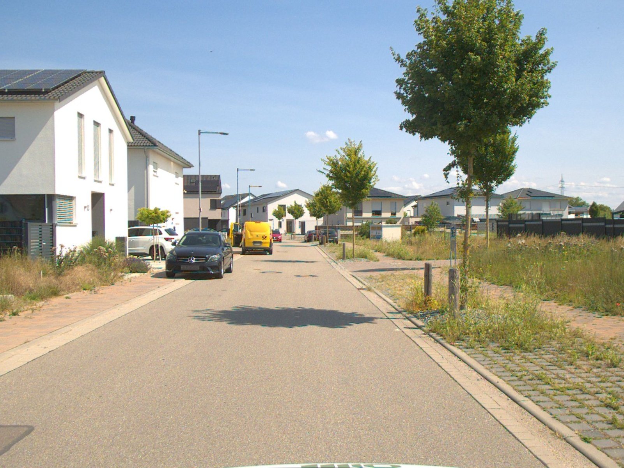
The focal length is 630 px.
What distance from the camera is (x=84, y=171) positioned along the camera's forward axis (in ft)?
79.3

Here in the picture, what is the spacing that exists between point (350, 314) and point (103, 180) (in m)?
17.8

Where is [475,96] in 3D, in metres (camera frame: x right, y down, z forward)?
(2.71, -2.17, 10.40)

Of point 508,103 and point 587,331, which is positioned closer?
point 587,331

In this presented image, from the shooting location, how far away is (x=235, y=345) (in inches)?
333

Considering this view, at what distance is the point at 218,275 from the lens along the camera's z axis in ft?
65.9

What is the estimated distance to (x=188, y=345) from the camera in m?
8.46

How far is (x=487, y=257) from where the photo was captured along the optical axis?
19450 millimetres

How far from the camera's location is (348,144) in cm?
3170

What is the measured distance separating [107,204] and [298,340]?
20.1 meters

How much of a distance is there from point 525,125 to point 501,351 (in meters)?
4.61

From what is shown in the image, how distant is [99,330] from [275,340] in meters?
2.83

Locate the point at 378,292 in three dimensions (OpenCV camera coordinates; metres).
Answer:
(1.68, 1.39, 15.76)

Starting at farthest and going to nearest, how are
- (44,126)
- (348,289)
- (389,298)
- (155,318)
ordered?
(44,126)
(348,289)
(389,298)
(155,318)

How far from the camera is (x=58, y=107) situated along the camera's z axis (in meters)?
21.5

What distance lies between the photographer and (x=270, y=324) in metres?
10.4

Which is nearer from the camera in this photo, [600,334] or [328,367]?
[328,367]

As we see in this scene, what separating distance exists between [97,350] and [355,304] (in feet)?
21.5

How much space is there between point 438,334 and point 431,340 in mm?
413

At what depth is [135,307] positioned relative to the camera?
12.5 meters

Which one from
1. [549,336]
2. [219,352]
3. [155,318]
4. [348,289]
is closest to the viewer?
[219,352]

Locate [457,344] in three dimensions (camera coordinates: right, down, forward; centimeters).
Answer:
(195, 142, 841)

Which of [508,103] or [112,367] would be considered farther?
[508,103]
